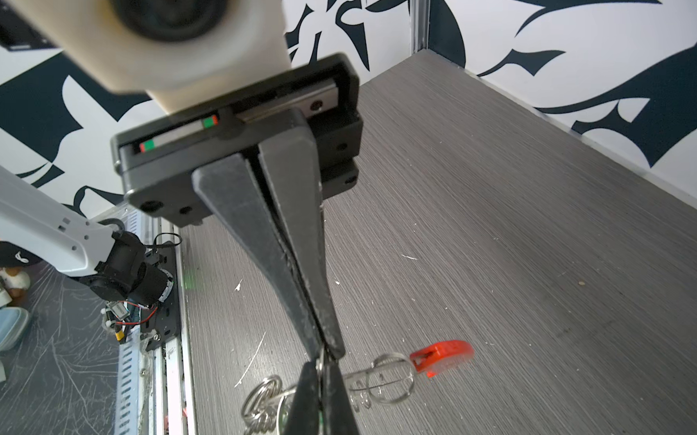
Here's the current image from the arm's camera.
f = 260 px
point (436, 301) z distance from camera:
0.371 meters
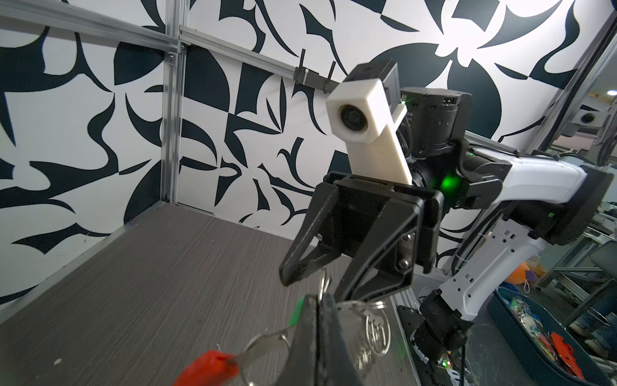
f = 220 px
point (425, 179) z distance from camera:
0.224 meters
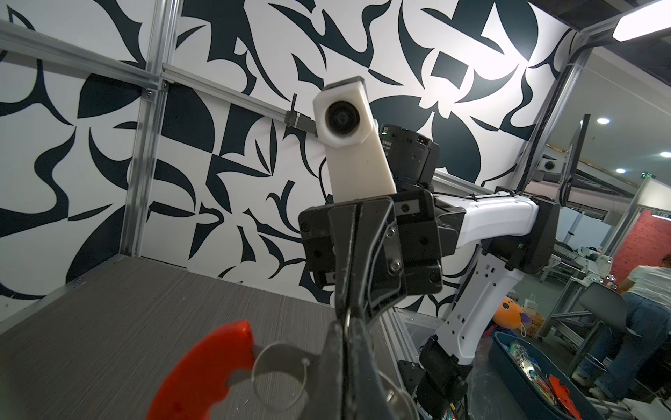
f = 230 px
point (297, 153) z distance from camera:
0.651 meters
